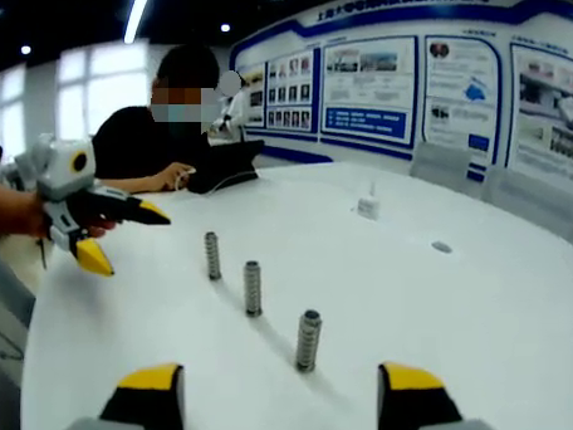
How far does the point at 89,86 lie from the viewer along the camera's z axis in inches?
115.10

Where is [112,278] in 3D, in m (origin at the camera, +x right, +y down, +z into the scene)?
(-0.226, 0.077, 0.283)

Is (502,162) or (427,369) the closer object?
(427,369)

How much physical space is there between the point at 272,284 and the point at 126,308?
0.17m

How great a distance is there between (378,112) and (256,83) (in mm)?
2295

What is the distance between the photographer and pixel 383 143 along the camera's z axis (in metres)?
2.30

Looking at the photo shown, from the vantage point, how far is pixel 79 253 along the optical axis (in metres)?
0.20

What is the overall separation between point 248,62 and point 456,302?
15.085 feet

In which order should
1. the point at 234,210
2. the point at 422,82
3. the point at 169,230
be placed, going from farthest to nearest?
the point at 422,82 > the point at 234,210 > the point at 169,230

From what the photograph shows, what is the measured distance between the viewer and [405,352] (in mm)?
197

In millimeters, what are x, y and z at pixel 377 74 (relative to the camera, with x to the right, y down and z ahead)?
(848, -1337, 2143)

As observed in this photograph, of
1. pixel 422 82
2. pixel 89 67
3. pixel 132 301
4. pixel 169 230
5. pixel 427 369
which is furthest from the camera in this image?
pixel 89 67

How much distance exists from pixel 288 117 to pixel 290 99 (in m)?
0.24

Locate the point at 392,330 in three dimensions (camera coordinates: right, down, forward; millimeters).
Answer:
(105, 110, 226)

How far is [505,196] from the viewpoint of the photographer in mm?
721

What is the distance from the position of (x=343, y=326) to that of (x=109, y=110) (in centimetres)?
453.6

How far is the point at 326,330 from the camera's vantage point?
22.9cm

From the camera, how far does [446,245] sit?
411mm

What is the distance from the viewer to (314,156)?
310.5cm

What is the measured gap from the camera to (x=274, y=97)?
3497mm

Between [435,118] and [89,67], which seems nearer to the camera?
[435,118]

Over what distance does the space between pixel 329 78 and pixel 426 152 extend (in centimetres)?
144.6

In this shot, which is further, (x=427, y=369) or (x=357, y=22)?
(x=357, y=22)
